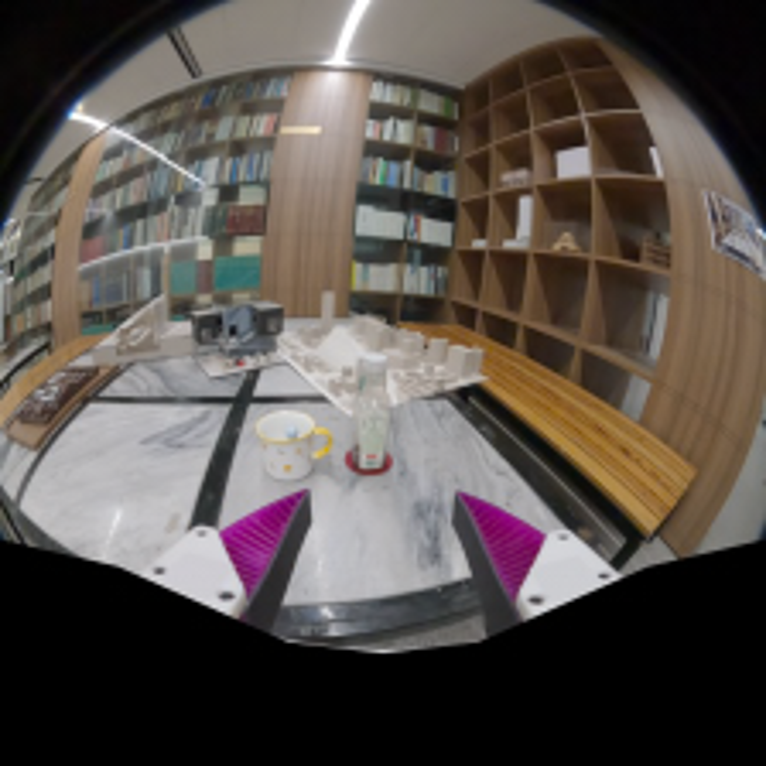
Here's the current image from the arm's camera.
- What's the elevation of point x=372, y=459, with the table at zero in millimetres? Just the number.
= 34
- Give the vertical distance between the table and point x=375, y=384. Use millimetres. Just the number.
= 169
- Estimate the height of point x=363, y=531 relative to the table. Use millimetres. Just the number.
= 0
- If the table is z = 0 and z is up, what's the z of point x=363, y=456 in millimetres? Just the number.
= 40
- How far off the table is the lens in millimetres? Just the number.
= 351
